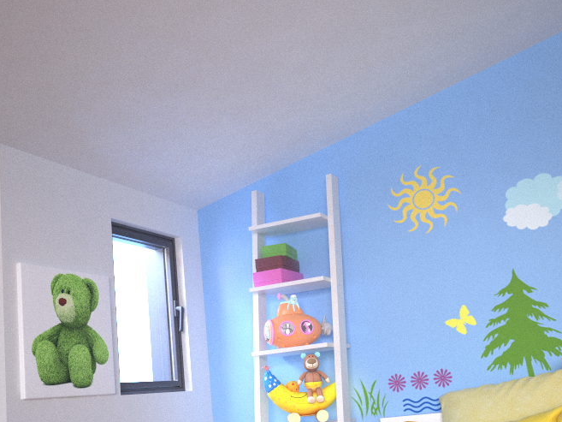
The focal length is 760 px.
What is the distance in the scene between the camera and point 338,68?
9.10 ft

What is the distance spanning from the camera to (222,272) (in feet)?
11.5

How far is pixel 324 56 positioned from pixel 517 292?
3.87ft

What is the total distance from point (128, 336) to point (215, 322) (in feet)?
1.69

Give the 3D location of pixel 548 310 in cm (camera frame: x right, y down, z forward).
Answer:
(103, 38, 285)

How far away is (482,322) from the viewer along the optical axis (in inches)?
116

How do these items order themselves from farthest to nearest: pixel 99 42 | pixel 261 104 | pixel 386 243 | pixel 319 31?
pixel 386 243 > pixel 261 104 > pixel 319 31 > pixel 99 42

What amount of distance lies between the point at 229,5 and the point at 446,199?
51.8 inches

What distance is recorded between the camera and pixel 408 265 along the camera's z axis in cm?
313

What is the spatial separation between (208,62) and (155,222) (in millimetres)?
1010

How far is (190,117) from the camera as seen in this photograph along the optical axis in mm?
2791

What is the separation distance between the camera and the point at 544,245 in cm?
290

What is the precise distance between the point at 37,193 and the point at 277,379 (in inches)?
45.2

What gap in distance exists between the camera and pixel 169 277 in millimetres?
3398

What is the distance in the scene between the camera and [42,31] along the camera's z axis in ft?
6.95

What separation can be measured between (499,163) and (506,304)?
1.87 ft

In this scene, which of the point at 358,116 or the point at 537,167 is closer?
the point at 537,167

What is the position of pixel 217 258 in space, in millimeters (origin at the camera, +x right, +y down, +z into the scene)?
(-293, 224, 3540)

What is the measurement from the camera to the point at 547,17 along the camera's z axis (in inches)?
114

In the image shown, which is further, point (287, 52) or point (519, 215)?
point (519, 215)

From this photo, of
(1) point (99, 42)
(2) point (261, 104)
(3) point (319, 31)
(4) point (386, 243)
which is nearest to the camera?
(1) point (99, 42)

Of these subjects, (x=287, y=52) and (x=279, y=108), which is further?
(x=279, y=108)

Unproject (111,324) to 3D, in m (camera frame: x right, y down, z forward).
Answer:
(-0.64, 0.43, 2.90)
